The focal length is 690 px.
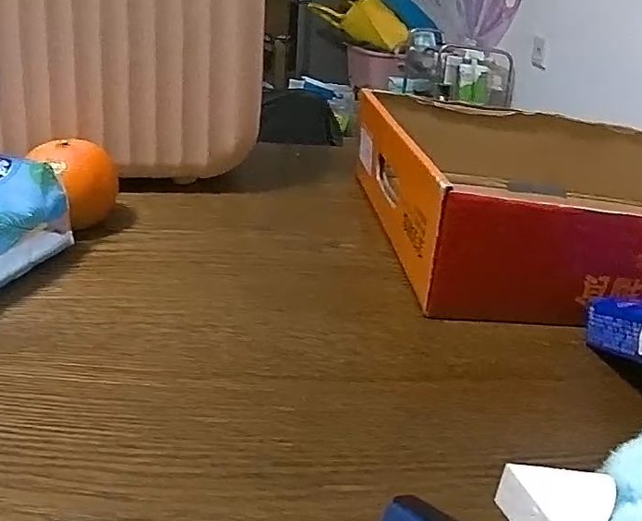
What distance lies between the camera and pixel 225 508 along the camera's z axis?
0.224 meters

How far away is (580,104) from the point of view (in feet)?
5.527

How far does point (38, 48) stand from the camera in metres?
0.414

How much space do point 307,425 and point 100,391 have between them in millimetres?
87

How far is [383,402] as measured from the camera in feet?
0.953

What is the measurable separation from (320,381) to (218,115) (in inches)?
9.14

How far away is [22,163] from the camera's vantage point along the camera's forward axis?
35.1 cm

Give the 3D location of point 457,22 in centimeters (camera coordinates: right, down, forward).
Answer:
(55.5, -90.8, 252.6)

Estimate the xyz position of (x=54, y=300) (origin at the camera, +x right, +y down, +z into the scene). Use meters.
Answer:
(-0.134, 0.019, 0.331)

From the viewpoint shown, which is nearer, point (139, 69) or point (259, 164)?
point (139, 69)

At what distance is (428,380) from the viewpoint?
1.018ft

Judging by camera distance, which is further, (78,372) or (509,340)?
(509,340)

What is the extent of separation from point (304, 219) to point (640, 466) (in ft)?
0.938

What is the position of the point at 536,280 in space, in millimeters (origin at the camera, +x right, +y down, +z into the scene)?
(115, 8, 354)

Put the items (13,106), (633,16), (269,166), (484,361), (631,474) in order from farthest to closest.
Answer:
(633,16) > (269,166) > (13,106) > (484,361) > (631,474)

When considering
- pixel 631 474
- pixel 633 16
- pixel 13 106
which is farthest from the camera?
pixel 633 16

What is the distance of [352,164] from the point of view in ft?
1.877

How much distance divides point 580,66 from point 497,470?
5.389 feet

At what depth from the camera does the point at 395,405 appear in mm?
290

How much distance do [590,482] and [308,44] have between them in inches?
115.91

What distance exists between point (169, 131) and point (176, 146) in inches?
0.46

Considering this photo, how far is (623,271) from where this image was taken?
1.171ft
